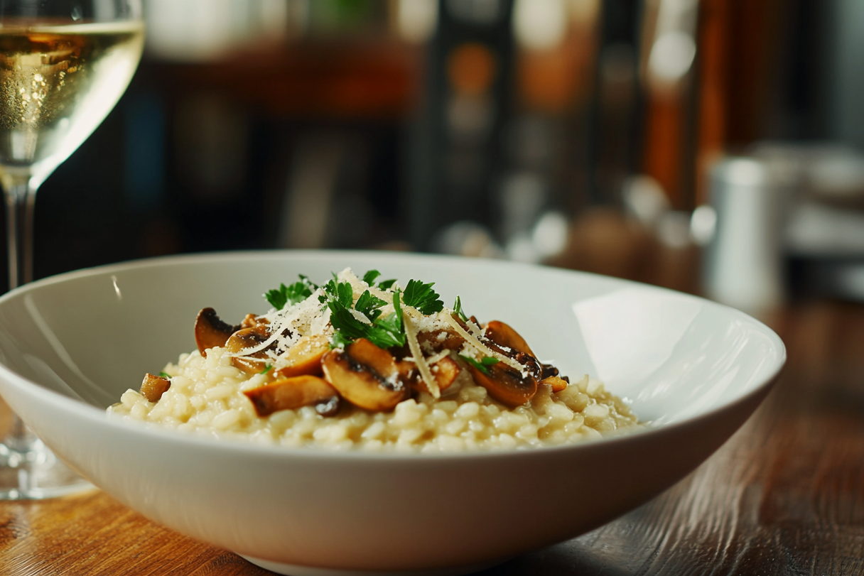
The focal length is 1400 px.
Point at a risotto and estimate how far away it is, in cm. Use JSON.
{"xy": [369, 377], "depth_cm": 38.3}
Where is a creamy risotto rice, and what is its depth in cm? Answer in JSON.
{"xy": [365, 430], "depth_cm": 38.4}
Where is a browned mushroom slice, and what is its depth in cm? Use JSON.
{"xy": [294, 395], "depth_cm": 38.6}
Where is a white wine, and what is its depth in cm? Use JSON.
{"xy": [20, 86], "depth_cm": 47.0}
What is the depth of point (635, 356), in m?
0.475
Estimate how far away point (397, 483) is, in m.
0.322
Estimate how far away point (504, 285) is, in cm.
51.1
